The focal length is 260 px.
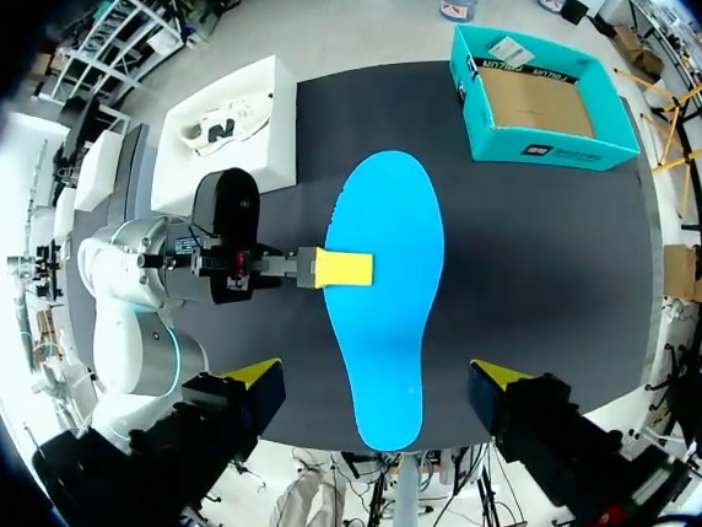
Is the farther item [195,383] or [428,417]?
[428,417]

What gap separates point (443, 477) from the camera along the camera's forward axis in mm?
919

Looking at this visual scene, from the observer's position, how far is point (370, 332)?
184 millimetres

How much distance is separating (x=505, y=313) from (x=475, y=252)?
0.487 ft

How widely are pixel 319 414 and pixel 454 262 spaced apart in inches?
18.99

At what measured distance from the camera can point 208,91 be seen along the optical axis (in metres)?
0.481

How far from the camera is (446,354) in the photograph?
1.623ft

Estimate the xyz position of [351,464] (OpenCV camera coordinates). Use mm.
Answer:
(-21, 838, 838)

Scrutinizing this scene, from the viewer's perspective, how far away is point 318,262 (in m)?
0.167

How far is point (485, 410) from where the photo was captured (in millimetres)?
79

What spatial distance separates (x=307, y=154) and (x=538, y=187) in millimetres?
532

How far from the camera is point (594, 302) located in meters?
0.409

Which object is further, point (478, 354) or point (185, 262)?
point (478, 354)

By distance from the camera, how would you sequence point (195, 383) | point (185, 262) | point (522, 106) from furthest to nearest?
point (522, 106) > point (185, 262) > point (195, 383)

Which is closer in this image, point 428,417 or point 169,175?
point 428,417

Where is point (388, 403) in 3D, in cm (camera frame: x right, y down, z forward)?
(2.8, 11.4, 18.7)

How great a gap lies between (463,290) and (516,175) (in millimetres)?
284

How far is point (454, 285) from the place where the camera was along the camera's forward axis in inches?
19.31

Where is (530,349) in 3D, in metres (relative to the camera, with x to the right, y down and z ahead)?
(0.398, 0.193, 0.451)

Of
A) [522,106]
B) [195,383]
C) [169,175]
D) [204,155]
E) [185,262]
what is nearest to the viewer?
[195,383]

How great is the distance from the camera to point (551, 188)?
434 mm

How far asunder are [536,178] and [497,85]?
0.856 ft

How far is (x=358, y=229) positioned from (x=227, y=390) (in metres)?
0.141
